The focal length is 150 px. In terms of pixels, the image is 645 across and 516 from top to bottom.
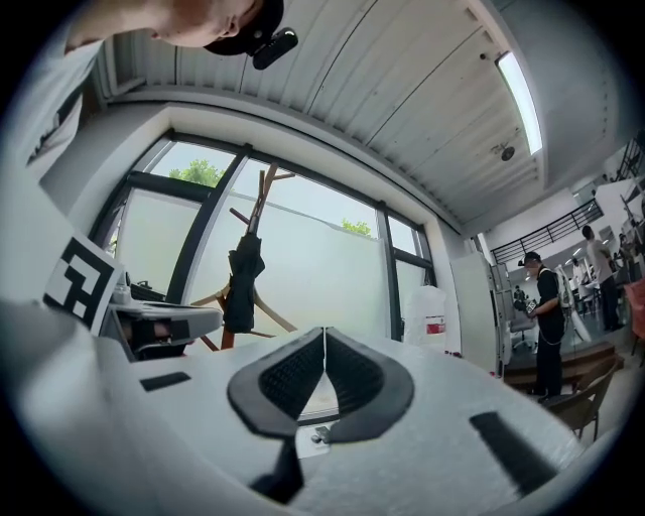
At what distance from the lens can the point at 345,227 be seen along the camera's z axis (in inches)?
60.38

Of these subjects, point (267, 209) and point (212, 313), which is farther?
point (267, 209)

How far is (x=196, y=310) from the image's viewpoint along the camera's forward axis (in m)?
0.110

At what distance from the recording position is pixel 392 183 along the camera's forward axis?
1625mm

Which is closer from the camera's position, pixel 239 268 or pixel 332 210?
pixel 239 268

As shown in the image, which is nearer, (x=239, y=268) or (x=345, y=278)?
(x=239, y=268)

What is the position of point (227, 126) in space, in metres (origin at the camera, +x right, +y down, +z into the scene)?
(-0.922, -1.210, 1.038)

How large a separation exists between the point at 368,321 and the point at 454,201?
2.343 meters

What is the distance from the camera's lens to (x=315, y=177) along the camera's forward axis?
5.044ft

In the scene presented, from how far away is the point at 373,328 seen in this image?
1220mm

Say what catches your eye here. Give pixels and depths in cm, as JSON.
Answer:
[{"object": "umbrella", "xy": [244, 283], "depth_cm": 32.2}]

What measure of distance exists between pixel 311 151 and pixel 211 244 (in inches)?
48.10

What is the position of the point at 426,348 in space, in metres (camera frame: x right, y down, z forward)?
(0.572, 0.529, 0.674)

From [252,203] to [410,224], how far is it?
6.966 feet

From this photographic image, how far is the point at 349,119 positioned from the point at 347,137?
0.190 metres

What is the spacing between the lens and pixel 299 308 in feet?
3.373

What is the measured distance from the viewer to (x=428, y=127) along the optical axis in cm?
111.4

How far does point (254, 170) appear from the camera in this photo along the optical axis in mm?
1300
